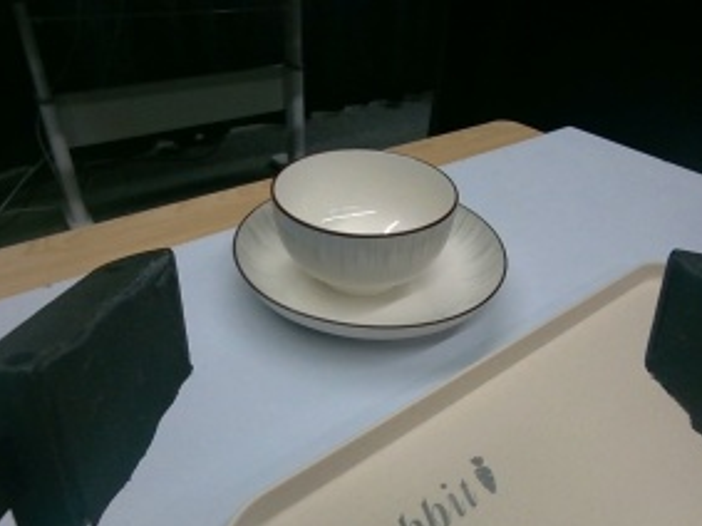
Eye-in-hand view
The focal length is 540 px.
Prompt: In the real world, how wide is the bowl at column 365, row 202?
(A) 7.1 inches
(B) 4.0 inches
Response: (B)

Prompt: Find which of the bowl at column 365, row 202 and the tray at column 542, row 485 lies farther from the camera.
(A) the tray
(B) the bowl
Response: (B)

